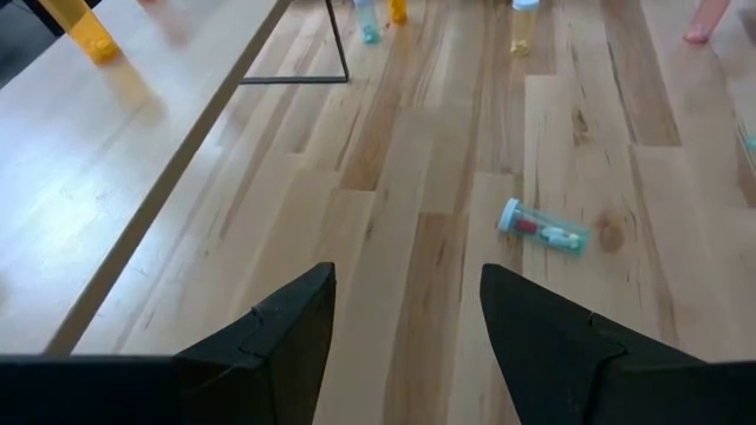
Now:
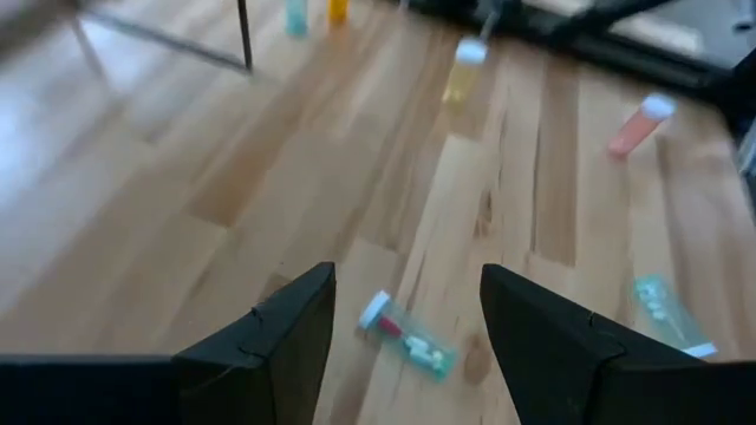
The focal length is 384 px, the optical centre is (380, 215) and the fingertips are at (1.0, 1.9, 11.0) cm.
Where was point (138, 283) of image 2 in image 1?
[327, 243]
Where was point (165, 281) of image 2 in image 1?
[344, 237]
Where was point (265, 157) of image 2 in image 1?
[383, 137]
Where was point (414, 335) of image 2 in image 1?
[549, 225]
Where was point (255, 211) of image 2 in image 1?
[390, 175]
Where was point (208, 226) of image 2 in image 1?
[359, 194]
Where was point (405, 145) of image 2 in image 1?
[491, 95]
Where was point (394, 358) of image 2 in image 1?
[537, 246]
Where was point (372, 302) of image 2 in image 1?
[506, 207]
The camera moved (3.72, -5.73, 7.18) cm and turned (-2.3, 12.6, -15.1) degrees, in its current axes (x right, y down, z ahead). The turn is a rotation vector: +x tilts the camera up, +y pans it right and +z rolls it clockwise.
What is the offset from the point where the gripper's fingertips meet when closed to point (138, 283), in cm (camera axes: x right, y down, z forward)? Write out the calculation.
Same point in image 1: (327, 243)
Lens distortion: small
With the camera's turn undone = (327, 243) rotated by (2.3, -12.6, 15.1) degrees = (234, 202)
Shift in x = 234 - 138 = 96 px
Pixels from centre = 234 - 380 = -146 px
Depth = (focal length · move right - pixels from centre · move ahead) / shift = (384 · 3.72 - (-146) · 7.18) / 96 = (1428.48 - (-1048.28)) / 96 = 2476.76 / 96 = 25.8 cm
Right of the camera = (x - centre x) · depth / focal length = (138 - 380) · 25.8 / 384 = -16.3 cm
Down from the camera = (y - centre y) · depth / focal length = (283 - 215) · 25.8 / 384 = 4.6 cm
Offset = (right, down, depth) - fingertips = (-16.3, 4.6, 25.8) - (1.0, 1.9, 11.0) = (-17.3, 2.7, 14.8) cm
Would the fingertips close on that exact spot? no
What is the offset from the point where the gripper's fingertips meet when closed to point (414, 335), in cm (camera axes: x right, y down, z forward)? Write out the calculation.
Same point in image 1: (549, 225)
Lens distortion: small
With the camera's turn undone = (549, 225) rotated by (2.3, -12.6, 15.1) degrees = (451, 240)
Shift in y = 240 - 335 = -95 px
Pixels from centre = 240 - 215 = 25 px
Depth = (focal length · move down - pixels from centre · move ahead) / shift = (384 · (-5.73) - 25 · 7.18) / (-95) = (-2200.32 - 179.5) / (-95) = -2379.82 / (-95) = 25.1 cm
Right of the camera = (x - centre x) · depth / focal length = (414 - 380) · 25.1 / 384 = 2.2 cm
Down from the camera = (y - centre y) · depth / focal length = (335 - 215) · 25.1 / 384 = 7.8 cm
Offset = (right, down, depth) - fingertips = (2.2, 7.8, 25.1) - (1.0, 1.9, 11.0) = (1.2, 5.9, 14.1) cm
Would the fingertips close on that exact spot? no
